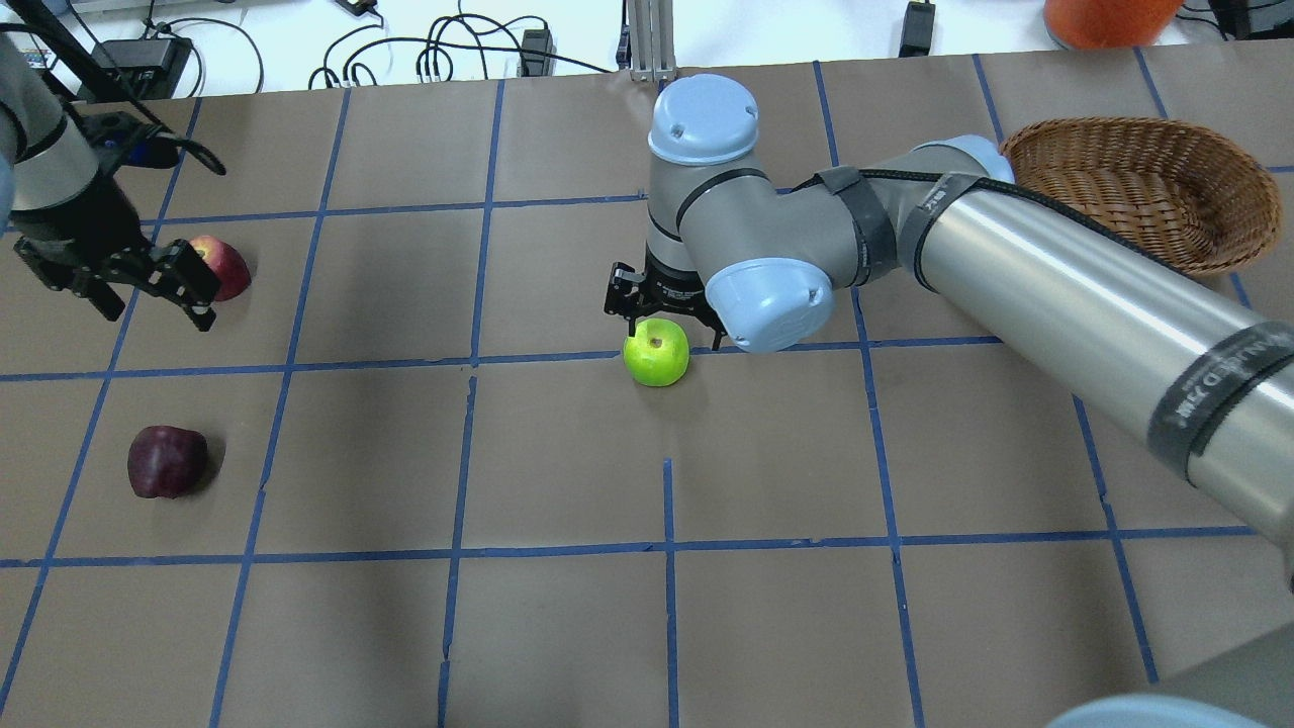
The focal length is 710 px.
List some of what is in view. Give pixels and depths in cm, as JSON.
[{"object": "dark purple apple", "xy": [165, 460], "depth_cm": 79.0}, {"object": "aluminium frame post", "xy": [652, 55], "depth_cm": 102.6}, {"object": "black power adapter", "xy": [917, 30], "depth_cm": 115.7}, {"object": "black power brick", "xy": [533, 65], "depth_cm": 116.8}]
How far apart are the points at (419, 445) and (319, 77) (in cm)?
71.9
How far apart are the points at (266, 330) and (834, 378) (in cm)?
73.7
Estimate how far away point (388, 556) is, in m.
0.799
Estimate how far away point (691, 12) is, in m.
1.233
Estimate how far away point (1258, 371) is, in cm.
28.3
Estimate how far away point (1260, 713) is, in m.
0.181
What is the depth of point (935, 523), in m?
0.778
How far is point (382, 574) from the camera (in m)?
0.792
